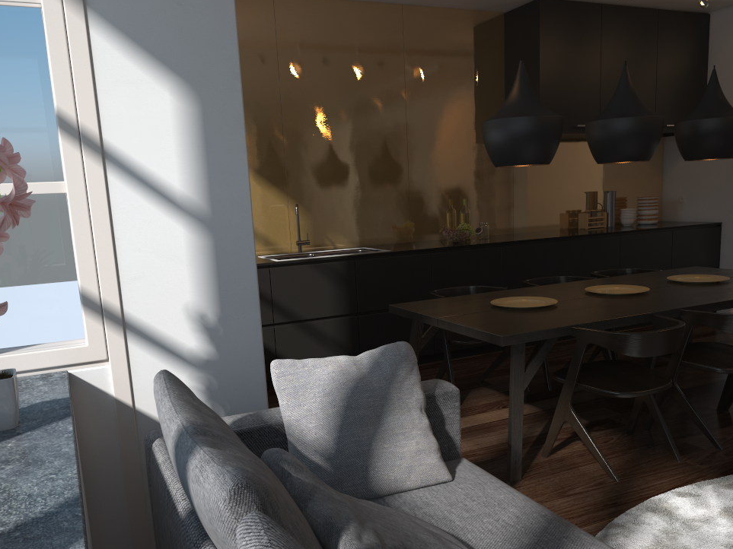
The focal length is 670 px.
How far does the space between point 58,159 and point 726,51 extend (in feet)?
58.1

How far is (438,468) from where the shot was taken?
6.46 ft

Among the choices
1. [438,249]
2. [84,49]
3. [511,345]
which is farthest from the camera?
[438,249]

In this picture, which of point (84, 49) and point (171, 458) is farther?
point (84, 49)

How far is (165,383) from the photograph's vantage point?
1.63 metres

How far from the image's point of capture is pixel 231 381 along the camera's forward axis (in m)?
2.31

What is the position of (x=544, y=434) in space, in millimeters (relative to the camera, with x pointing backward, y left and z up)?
(-3531, -952, -855)

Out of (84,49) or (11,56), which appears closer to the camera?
(84,49)

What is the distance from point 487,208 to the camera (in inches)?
240

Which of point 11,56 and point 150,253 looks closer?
point 150,253

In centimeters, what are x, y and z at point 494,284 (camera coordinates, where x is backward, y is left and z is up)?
(-534, -101, -8)

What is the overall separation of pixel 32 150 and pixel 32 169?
52 centimetres

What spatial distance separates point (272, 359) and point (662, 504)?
2720 mm

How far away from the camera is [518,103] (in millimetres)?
3412

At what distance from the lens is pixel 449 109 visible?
584cm

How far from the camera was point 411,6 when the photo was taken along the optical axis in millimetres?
5610

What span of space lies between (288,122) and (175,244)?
3.23 meters

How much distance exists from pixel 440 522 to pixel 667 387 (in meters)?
1.74

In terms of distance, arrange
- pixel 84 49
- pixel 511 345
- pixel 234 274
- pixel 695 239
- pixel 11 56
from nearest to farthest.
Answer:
1. pixel 84 49
2. pixel 234 274
3. pixel 511 345
4. pixel 695 239
5. pixel 11 56

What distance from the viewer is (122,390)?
2.16 m

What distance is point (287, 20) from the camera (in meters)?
5.19

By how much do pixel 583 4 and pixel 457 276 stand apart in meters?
2.55

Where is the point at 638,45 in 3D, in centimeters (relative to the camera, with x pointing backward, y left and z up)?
(-603, -238, 200)
